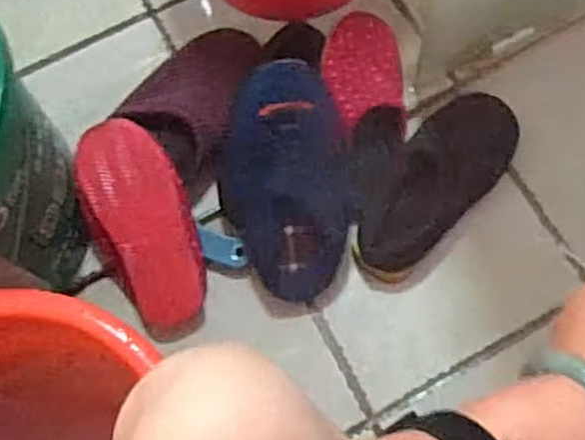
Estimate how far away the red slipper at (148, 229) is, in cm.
84.5
